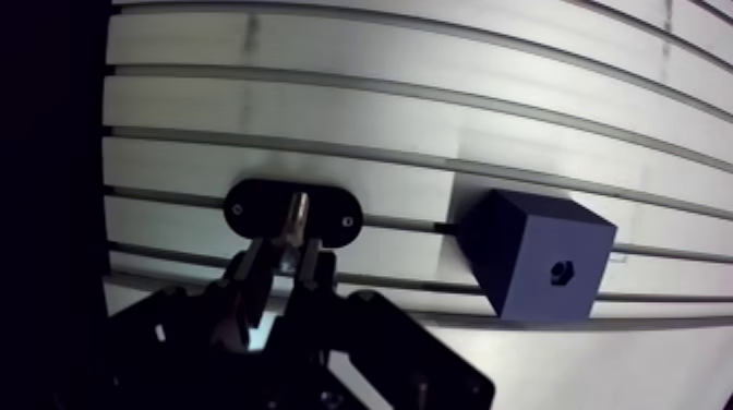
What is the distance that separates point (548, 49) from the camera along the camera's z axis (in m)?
0.285

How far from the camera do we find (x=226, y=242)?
0.318 meters

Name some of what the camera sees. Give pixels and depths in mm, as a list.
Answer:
- black oval holder (253,207): 299 mm
- blue-grey cube (539,256): 251 mm

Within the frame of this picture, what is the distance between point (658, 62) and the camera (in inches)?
10.97

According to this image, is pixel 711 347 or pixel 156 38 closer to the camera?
pixel 156 38

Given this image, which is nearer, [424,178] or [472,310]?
[424,178]

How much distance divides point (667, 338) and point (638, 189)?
183 mm

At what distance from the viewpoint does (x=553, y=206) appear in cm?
27.4

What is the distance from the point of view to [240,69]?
284 millimetres

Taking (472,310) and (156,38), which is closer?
(156,38)

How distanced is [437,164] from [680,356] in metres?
0.373

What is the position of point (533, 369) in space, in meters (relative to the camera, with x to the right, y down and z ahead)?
(0.161, 0.144, 0.351)

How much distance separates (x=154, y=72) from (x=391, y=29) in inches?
7.20

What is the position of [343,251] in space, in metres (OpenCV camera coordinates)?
(-0.015, 0.027, 0.322)

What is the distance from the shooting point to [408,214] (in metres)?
0.313

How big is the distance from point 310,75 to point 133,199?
17.4 cm

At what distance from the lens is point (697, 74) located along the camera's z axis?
0.280 meters

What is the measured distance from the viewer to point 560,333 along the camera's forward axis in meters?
0.340
